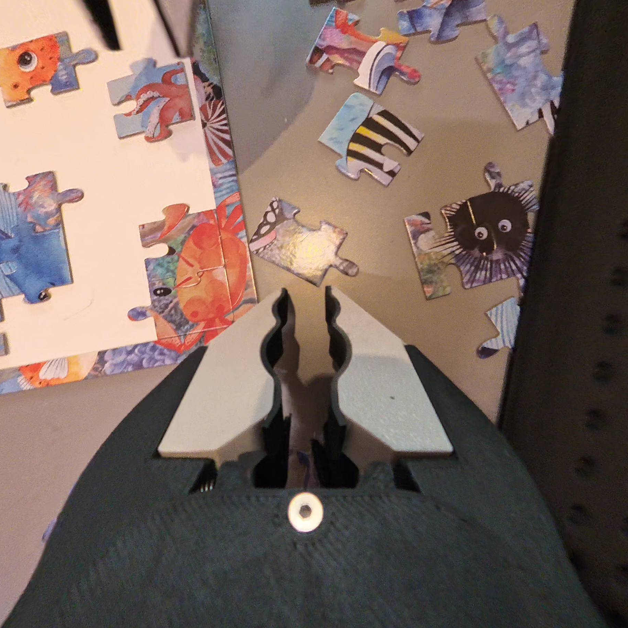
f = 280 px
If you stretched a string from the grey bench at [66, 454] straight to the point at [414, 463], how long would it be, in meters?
approx. 0.200 m
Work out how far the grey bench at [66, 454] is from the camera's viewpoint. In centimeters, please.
approx. 15.8 cm
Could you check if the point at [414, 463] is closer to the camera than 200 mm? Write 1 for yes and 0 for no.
1
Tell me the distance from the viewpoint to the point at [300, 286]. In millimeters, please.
approx. 156 mm
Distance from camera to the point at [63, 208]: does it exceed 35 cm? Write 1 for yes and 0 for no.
0
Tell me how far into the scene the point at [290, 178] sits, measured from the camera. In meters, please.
approx. 0.159 m
